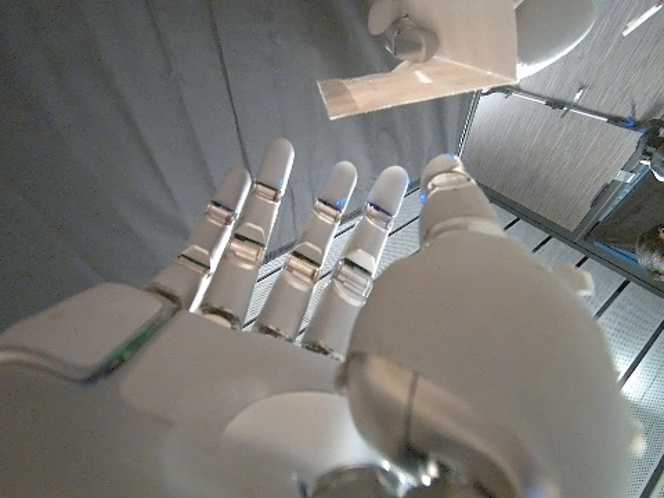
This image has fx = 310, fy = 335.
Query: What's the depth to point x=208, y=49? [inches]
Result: 19.5 in, roughly.
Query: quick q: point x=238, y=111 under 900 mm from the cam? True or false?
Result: true
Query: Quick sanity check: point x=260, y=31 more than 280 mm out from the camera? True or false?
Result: true
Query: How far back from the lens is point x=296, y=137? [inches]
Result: Close to 27.8 in.
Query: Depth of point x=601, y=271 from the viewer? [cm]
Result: 182.9 cm, roughly.
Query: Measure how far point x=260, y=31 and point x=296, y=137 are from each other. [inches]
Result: ~8.3 in
